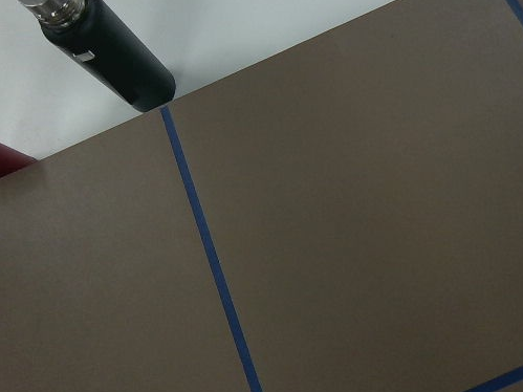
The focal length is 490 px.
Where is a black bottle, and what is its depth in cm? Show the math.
Location: (79, 23)
Edge pixels: (78, 62), (115, 15)
Size in pixels = √((115 − 78)² + (62 − 15)²) = 60 px
Actual size ≈ 6.4 cm
Distance from the camera = focal length × actual size / size in pixels = 490 × 6.4 / 60 = 52.3 cm
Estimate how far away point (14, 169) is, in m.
0.607
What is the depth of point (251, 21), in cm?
69.3
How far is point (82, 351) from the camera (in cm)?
48.7
